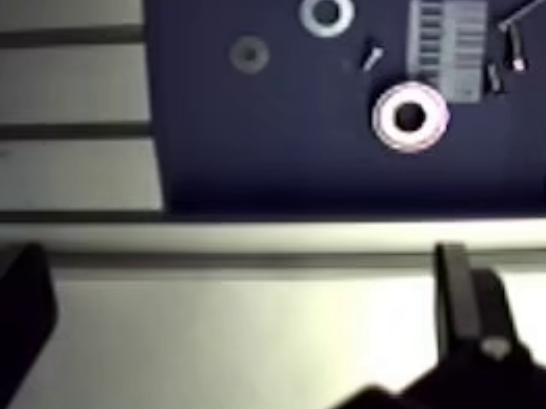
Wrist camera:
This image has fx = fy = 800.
will need to grip the washer at (410, 111), how wide is it
Report lengths in cm. Just the number. 3.5
